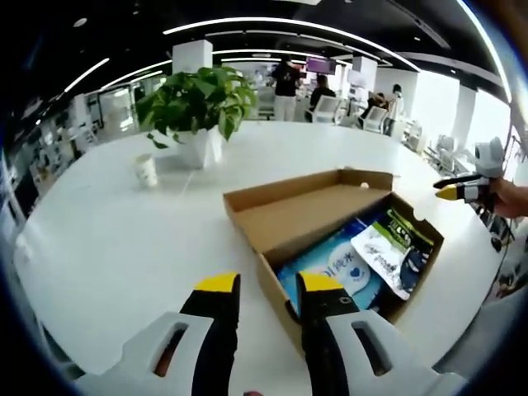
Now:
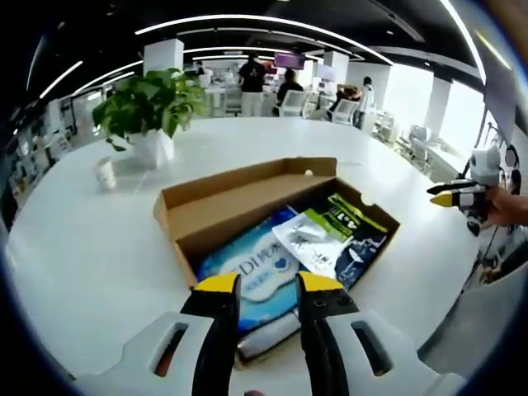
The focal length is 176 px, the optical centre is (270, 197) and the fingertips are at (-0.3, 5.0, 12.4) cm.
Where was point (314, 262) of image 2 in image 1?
[385, 271]
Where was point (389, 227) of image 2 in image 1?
[435, 240]
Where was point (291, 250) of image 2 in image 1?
[368, 260]
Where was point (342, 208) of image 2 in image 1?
[399, 221]
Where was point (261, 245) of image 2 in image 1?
[336, 255]
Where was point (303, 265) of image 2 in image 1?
[377, 274]
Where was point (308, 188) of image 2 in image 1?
[372, 202]
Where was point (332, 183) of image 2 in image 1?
[389, 197]
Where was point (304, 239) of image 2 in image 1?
[375, 250]
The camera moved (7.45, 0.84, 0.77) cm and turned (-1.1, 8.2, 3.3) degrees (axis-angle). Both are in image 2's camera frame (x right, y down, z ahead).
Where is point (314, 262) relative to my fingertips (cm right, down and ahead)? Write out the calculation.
In image 1: (385, 271)
Lens distortion: too large to triangulate
Depth by eye ~ 18.6 cm
Right of the camera ~ 5.1 cm
Down from the camera ~ 7.4 cm
Offset = (right, down, depth) - fingertips = (5.1, 7.4, 18.6) - (-0.3, 5.0, 12.4) = (5.4, 2.4, 6.2) cm
Would closing now pinch that exact spot? no
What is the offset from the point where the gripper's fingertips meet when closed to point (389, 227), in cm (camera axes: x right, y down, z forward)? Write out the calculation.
In image 1: (435, 240)
Lens distortion: too large to triangulate
Depth by eye ~ 23.2 cm
Right of the camera ~ 19.3 cm
Down from the camera ~ 4.8 cm
Offset = (right, down, depth) - fingertips = (19.3, 4.8, 23.2) - (-0.3, 5.0, 12.4) = (19.6, -0.2, 10.8) cm
Would closing now pinch that exact spot? no
